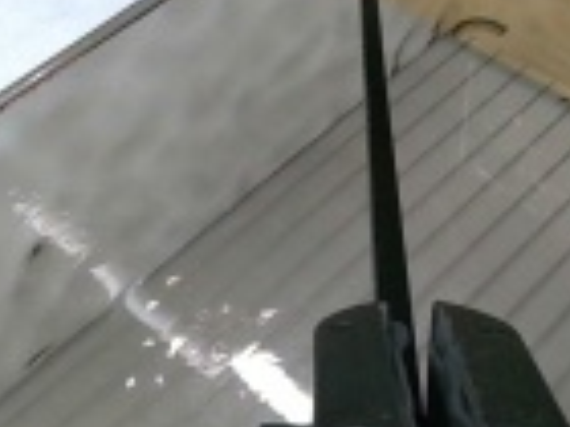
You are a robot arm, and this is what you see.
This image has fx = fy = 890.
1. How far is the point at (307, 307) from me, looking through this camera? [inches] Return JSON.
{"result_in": 9.0}
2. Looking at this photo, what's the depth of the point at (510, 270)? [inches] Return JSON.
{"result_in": 9.0}
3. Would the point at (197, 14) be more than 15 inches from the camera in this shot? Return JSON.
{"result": false}
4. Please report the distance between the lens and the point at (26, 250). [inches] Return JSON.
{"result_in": 8.0}
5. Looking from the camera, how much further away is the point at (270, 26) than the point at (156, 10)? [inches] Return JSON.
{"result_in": 1.2}
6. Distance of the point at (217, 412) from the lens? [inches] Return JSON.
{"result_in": 8.3}
